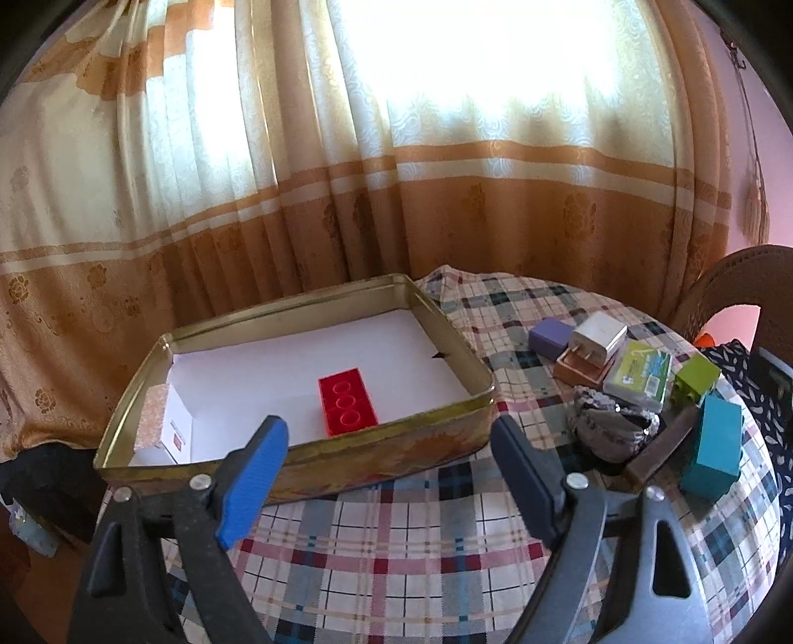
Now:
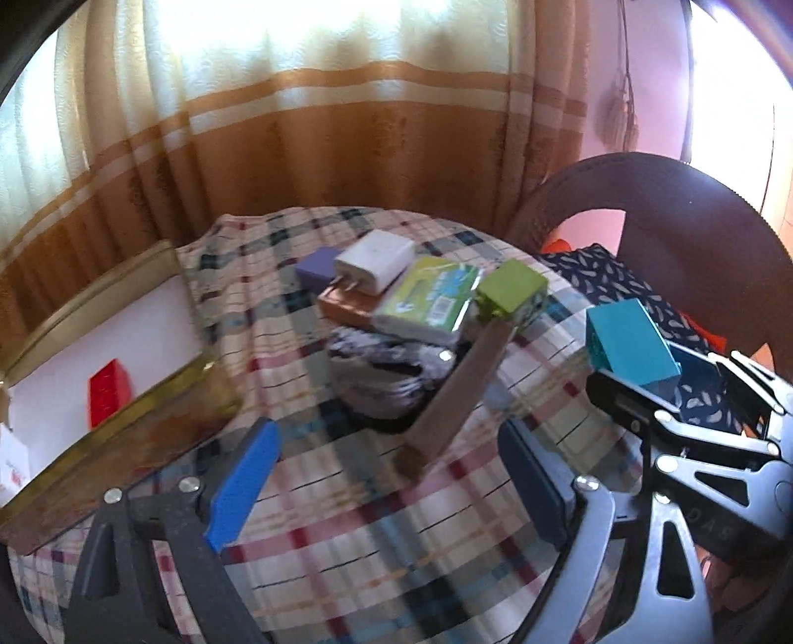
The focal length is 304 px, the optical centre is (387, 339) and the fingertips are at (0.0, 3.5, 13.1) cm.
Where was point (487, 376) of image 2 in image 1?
[684, 437]
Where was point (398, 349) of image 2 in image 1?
[627, 410]
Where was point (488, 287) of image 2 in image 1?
[684, 374]
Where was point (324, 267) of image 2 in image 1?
[556, 335]
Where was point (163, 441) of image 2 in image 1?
[418, 454]
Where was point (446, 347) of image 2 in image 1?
[656, 413]
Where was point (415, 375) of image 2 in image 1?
[644, 429]
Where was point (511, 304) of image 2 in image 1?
[701, 390]
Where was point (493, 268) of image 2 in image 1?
[674, 357]
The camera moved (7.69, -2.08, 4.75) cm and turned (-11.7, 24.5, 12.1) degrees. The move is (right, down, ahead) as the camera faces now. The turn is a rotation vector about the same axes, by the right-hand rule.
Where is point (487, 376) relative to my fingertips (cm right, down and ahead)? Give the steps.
In image 1: (684, 437)
Lens distortion: too large to triangulate
Depth ≈ 14.2 cm
Right of the camera ≈ 4.9 cm
Down from the camera ≈ 1.8 cm
From the fingertips = (right, down, depth) - fingertips = (4.9, 1.8, 14.2) - (0.0, 3.5, 13.1) = (4.9, -1.7, 1.1) cm
Would the fingertips close on that exact spot? maybe
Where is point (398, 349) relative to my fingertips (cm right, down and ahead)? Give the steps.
In image 1: (627, 410)
Lens distortion: too large to triangulate
Depth ≈ 15.3 cm
Right of the camera = (x - centre x) × depth / focal length = (398 - 387) × 15.3 / 304 = 0.6 cm
Down from the camera = (y - centre y) × depth / focal length = (349 - 339) × 15.3 / 304 = 0.5 cm
From the fingertips = (right, down, depth) - fingertips = (0.6, 0.5, 15.3) - (0.0, 3.5, 13.1) = (0.6, -3.0, 2.2) cm
Would the fingertips close on that exact spot? no
